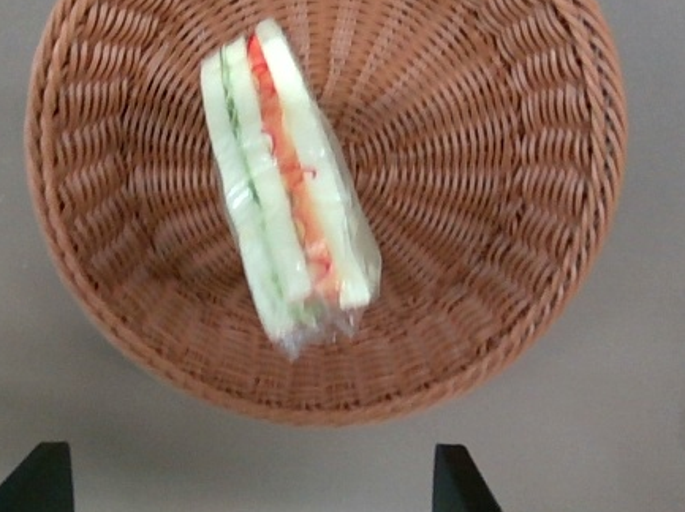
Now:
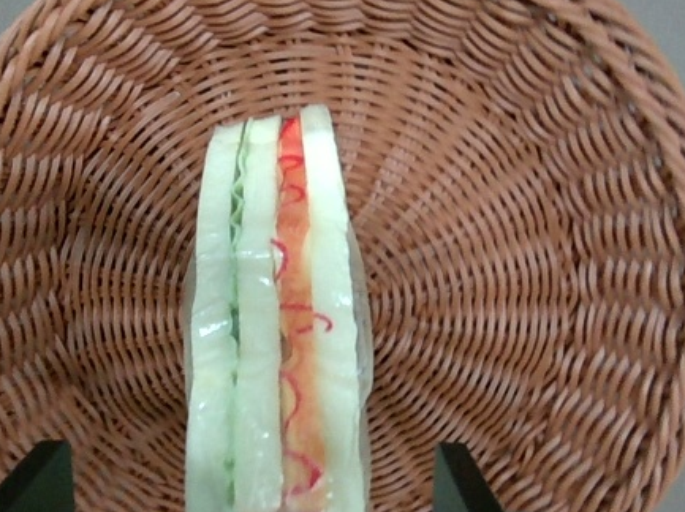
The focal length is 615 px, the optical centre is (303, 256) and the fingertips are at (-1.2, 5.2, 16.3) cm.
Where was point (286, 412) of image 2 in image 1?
[301, 236]
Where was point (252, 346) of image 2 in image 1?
[267, 202]
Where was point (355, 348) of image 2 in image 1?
[335, 184]
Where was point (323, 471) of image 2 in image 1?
[332, 263]
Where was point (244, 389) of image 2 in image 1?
[270, 230]
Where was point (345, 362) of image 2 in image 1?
[330, 194]
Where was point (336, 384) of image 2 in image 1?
[326, 209]
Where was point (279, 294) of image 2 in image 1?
[277, 164]
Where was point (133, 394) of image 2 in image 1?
[214, 273]
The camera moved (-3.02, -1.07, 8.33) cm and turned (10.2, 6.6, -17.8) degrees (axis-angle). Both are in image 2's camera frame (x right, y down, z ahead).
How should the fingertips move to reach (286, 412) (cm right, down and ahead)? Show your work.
Match in image 1: (301, 236)
Lens distortion: small
Corrected for the turn = (301, 236) rotated by (-10.2, -6.6, 17.8) degrees = (220, 334)
Shift in y = 334 - 412 = -78 px
Pixels from centre = 334 - 256 = 78 px
Depth = (focal length * move down - pixels from centre * move ahead) / shift = (615 * (-1.07) - 78 * 8.33) / (-78) = (-658.05 - 649.74) / (-78) = -1307.79 / (-78) = 16.8 cm
Right of the camera = (x - centre x) * depth / focal length = (286 - 303) * 16.8 / 615 = -0.5 cm
Down from the camera = (y - centre y) * depth / focal length = (412 - 256) * 16.8 / 615 = 4.3 cm
Offset = (right, down, depth) - fingertips = (-0.5, 4.3, 16.8) - (-1.2, 5.2, 16.3) = (0.7, -0.9, 0.5) cm
Would closing now pinch that exact spot? maybe
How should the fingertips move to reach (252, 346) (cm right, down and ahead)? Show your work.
Match in image 1: (267, 202)
Lens distortion: small
Corrected for the turn = (267, 202) rotated by (-10.2, -6.6, 17.8) degrees = (198, 291)
Shift in y = 291 - 346 = -55 px
Pixels from centre = 291 - 256 = 35 px
Depth = (focal length * move down - pixels from centre * move ahead) / shift = (615 * (-1.07) - 35 * 8.33) / (-55) = (-658.05 - 291.55) / (-55) = -949.6 / (-55) = 17.3 cm
Right of the camera = (x - centre x) * depth / focal length = (252 - 303) * 17.3 / 615 = -1.4 cm
Down from the camera = (y - centre y) * depth / focal length = (346 - 256) * 17.3 / 615 = 2.5 cm
Offset = (right, down, depth) - fingertips = (-1.4, 2.5, 17.3) - (-1.2, 5.2, 16.3) = (-0.2, -2.7, 1.0) cm
Would closing now pinch that exact spot? no
